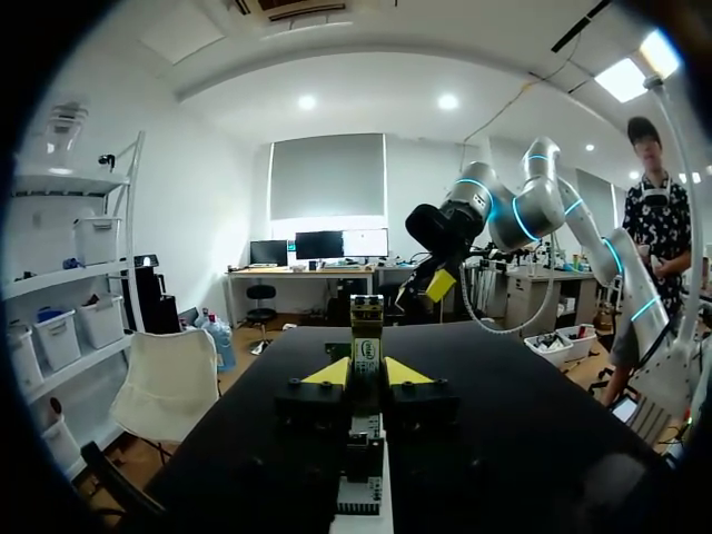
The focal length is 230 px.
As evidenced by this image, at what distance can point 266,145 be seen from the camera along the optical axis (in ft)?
9.76

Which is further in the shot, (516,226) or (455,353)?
(455,353)

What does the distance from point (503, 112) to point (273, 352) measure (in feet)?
10.13

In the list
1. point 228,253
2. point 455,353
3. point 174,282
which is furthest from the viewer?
point 228,253

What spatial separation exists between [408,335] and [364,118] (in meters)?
2.76

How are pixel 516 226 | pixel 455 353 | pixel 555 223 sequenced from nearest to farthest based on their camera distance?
pixel 555 223, pixel 516 226, pixel 455 353

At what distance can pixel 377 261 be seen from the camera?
2.88m

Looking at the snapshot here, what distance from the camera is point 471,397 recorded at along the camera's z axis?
340 millimetres

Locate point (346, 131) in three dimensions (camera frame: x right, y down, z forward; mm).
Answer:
(-275, -1940, 2818)

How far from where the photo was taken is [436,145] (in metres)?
2.87

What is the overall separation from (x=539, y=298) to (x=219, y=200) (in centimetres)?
350.7

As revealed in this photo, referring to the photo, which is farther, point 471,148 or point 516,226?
point 471,148

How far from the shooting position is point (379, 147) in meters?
2.90

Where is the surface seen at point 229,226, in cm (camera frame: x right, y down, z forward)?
(-175.9, -58.8, 260.8)

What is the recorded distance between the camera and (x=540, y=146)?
0.42 m

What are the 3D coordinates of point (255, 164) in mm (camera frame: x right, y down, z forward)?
(-1700, -1652, 3021)

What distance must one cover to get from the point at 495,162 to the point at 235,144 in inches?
141.59

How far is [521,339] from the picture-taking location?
163.8cm

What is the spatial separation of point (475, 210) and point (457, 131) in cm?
305.6

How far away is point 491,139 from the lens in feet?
8.49

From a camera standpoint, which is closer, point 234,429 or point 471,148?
point 234,429

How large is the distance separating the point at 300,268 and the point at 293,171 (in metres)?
1.45

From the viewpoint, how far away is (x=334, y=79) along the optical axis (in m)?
1.65
